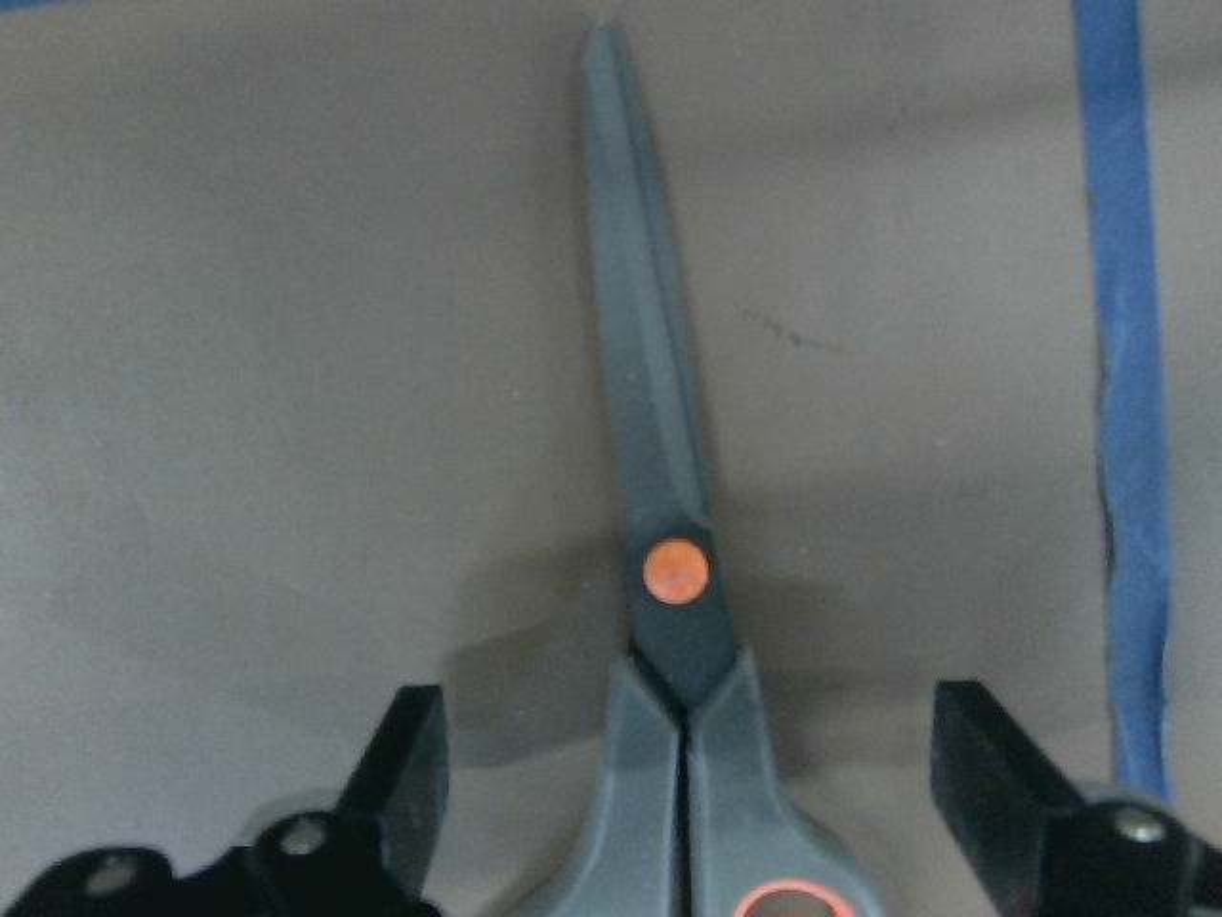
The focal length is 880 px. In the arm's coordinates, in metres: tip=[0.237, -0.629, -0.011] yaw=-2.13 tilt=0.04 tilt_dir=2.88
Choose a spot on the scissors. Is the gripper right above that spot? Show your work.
Scissors: at (694, 831)
Going straight down, the gripper lands at: (684, 778)
Gap right in the image ≈ 0.001 m
Gap up in the image ≈ -0.005 m
Image right, in the arm's axes = (cos(yaw), sin(yaw)) = (cos(-2.13), sin(-2.13)) = (-0.531, -0.848)
Image up, in the arm's axes = (-sin(yaw), cos(yaw)) = (0.848, -0.531)
Move = gap right · image right + gap up · image up = 0.001 · (-0.531, -0.848) + (-0.005) · (0.848, -0.531) = (-0.005, 0.002) m
New position = tip + move = (0.237, -0.629) + (-0.005, 0.002) = (0.232, -0.627) m
Length of the move = √((-0.005)² + 0.002²) = 0.005 m
Lined up (within 0.02 m)? 0.005 < 0.02, so yes
